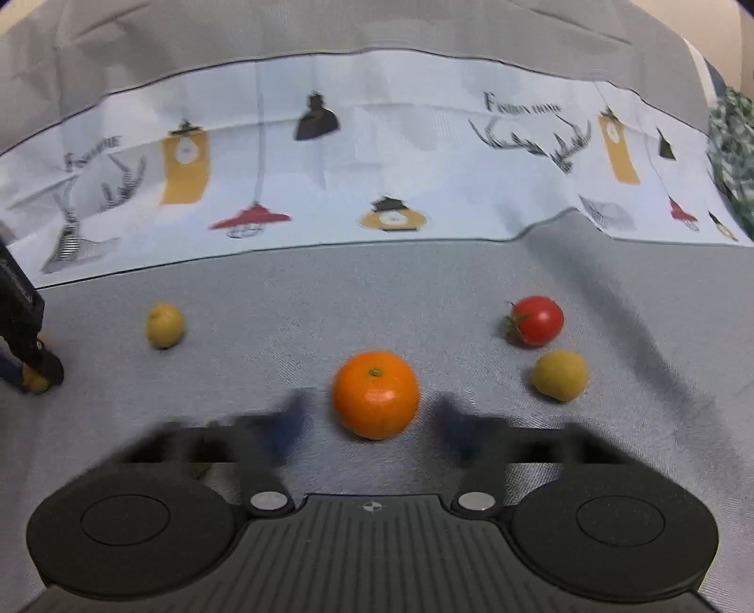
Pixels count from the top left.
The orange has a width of four centimetres.
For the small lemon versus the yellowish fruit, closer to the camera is the yellowish fruit.
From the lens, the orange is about fourteen centimetres away.
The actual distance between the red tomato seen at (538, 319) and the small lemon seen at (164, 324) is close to twenty-two centimetres.
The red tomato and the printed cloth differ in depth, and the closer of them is the red tomato.
